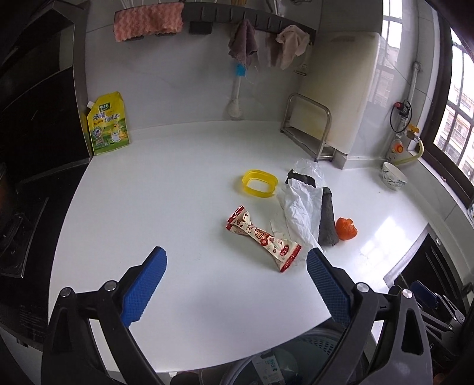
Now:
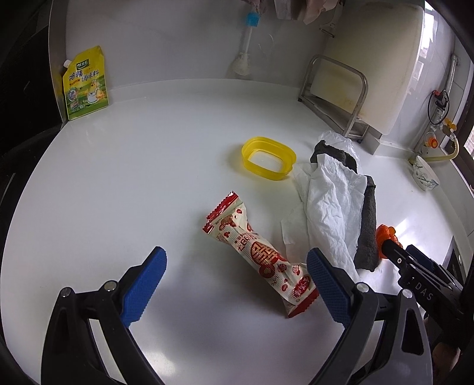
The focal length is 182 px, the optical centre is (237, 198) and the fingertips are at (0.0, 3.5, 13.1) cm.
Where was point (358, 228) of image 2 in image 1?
[318, 220]
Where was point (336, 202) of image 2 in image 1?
[302, 206]
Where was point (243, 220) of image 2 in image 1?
[248, 219]
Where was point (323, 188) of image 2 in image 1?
[292, 199]
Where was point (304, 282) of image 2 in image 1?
[285, 249]
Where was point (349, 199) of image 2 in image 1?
[312, 203]
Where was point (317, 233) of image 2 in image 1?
[291, 223]
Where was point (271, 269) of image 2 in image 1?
[266, 241]
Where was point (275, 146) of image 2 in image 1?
[263, 175]
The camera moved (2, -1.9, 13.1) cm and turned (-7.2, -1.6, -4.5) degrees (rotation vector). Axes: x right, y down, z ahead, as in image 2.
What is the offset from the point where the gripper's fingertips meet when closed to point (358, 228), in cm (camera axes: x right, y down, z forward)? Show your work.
Same point in image 1: (318, 220)
Lens distortion: too large to triangulate
Depth: about 16.2 cm
Right of the camera: about 13.0 cm
Down from the camera: about 3.2 cm
Offset = (right, down, depth) - fingertips = (13.0, 3.2, 16.2) - (0.0, 3.5, 13.1) = (13.0, -0.3, 3.1) cm
Would the fingertips close on that exact spot? no
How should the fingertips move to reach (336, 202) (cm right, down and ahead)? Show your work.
Same point in image 1: (302, 206)
Lens distortion: too large to triangulate
Depth: about 16.2 cm
Right of the camera: about 9.9 cm
Down from the camera: about 0.4 cm
Offset = (right, down, depth) - fingertips = (9.9, 0.4, 16.2) - (0.0, 3.5, 13.1) = (9.9, -3.1, 3.1) cm
Would the fingertips close on that exact spot? no
